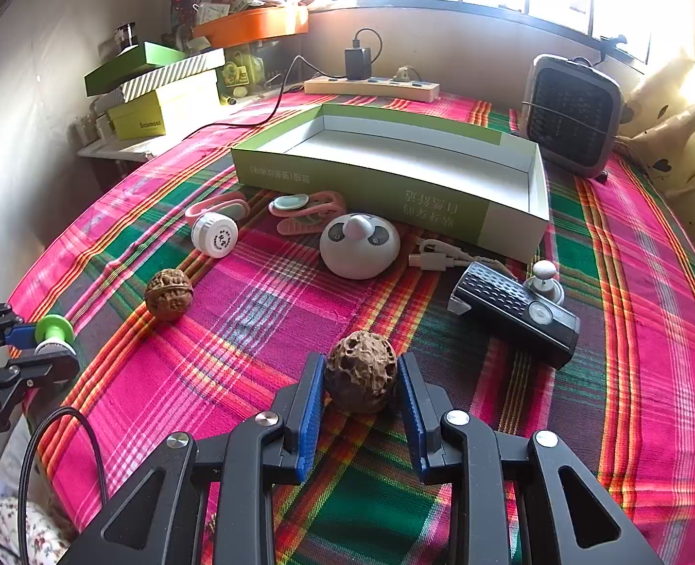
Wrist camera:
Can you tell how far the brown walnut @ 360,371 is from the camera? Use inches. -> 4.0 in from the camera.
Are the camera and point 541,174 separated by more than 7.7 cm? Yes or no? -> Yes.
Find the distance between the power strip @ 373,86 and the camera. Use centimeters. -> It's 45.4 cm away.
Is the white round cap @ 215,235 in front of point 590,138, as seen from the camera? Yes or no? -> Yes.
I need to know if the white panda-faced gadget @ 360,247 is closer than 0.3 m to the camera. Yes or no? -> Yes.
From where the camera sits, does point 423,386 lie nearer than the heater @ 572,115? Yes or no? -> Yes.
